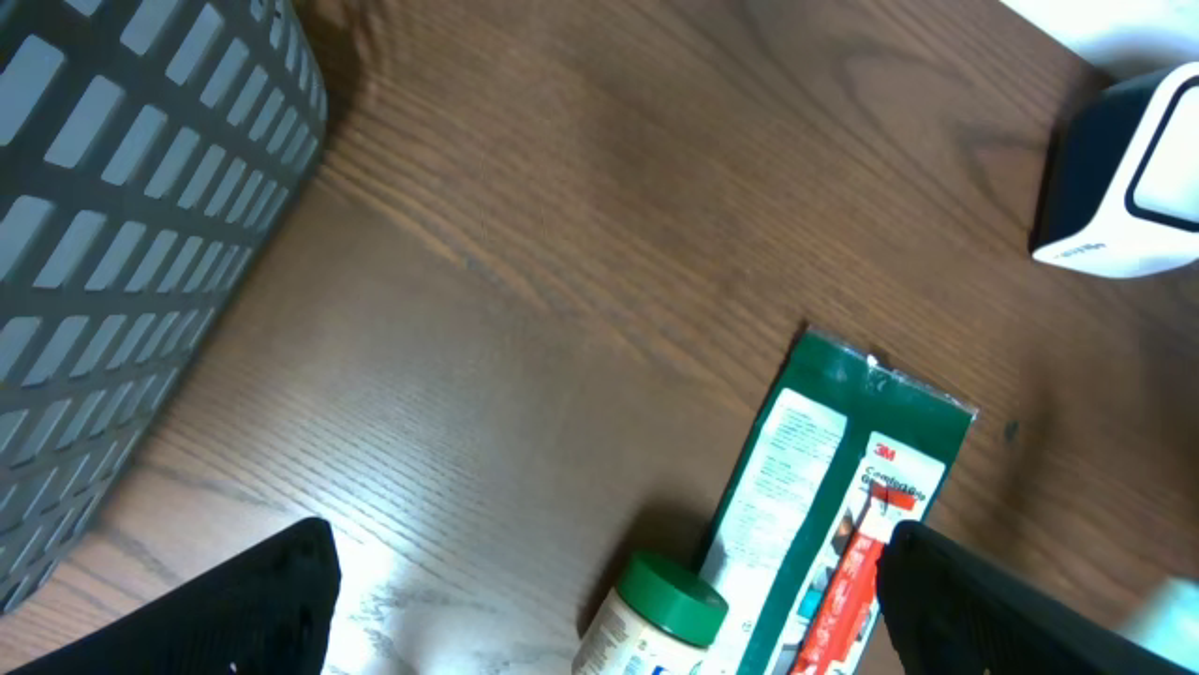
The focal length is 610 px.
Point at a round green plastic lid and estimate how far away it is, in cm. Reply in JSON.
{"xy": [664, 591], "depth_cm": 34.1}
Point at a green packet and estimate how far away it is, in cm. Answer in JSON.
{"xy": [858, 430], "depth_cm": 40.6}
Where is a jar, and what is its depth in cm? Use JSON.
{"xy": [656, 627], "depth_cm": 33.9}
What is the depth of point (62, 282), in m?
0.189
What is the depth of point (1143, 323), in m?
0.458
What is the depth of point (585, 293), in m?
0.395
